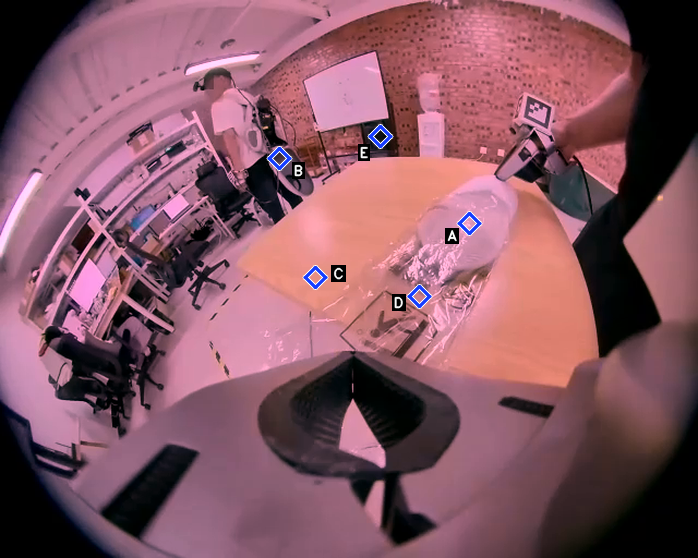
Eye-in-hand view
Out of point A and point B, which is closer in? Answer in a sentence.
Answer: It's point A.
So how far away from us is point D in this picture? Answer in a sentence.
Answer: Its depth is about 0.177 m.
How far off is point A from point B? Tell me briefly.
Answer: Somewhere around 1.466 m.
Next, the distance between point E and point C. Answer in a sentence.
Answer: They're about 2.584 m apart.
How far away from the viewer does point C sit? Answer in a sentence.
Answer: Point C sits about 0.233 m away.
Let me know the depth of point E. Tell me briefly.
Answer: 1.895 m from the camera.
